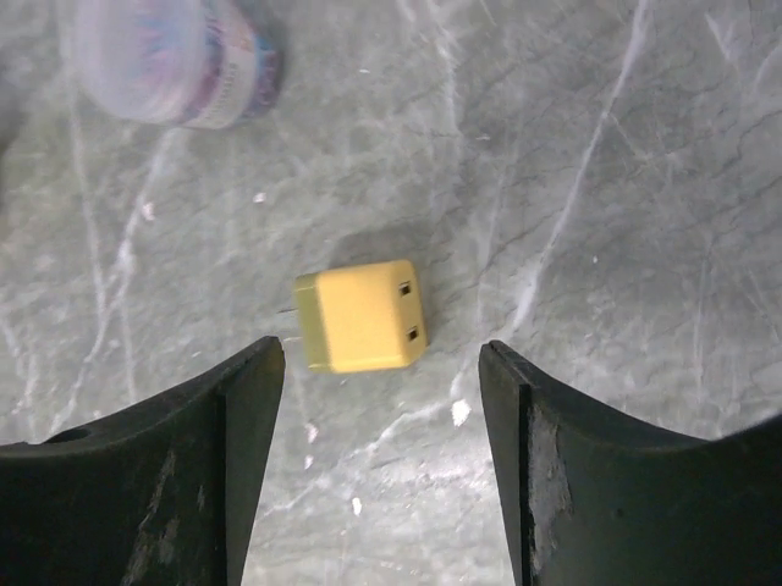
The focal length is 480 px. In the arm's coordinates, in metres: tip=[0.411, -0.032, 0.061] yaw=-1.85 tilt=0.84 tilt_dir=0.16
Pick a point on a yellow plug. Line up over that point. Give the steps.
Yellow plug: at (362, 316)
Where the gripper would land: (447, 314)
Offset right in the image ≈ -0.025 m
Offset up in the image ≈ 0.002 m
Image right, in the arm's axes = (cos(yaw), sin(yaw)) = (cos(-1.85), sin(-1.85)) = (-0.276, -0.961)
Image up, in the arm's axes = (-sin(yaw), cos(yaw)) = (0.961, -0.276)
Move = offset right × image right + offset up × image up = -0.025 × (-0.276, -0.961) + 0.002 × (0.961, -0.276) = (0.009, 0.023) m
New position = tip + move = (0.411, -0.032) + (0.009, 0.023) = (0.420, -0.009) m
Distance to move = √(0.009² + 0.023²) = 0.025 m
Lined up before moving (within 0.02 m)? 0.025 ≥ 0.02, so no
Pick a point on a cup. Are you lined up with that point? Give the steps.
Cup: at (171, 60)
Where the gripper would land: (447, 314)
Offset right in the image ≈ -0.087 m
Offset up in the image ≈ 0.095 m
Image right, in the arm's axes = (cos(yaw), sin(yaw)) = (cos(-1.85), sin(-1.85)) = (-0.276, -0.961)
Image up, in the arm's axes = (-sin(yaw), cos(yaw)) = (0.961, -0.276)
Move = offset right × image right + offset up × image up = -0.087 × (-0.276, -0.961) + 0.095 × (0.961, -0.276) = (0.115, 0.057) m
New position = tip + move = (0.411, -0.032) + (0.115, 0.057) = (0.526, 0.025) m
Distance to move = √(0.115² + 0.057²) = 0.128 m
Lined up (within 0.02 m)? 0.128 ≥ 0.02, so no
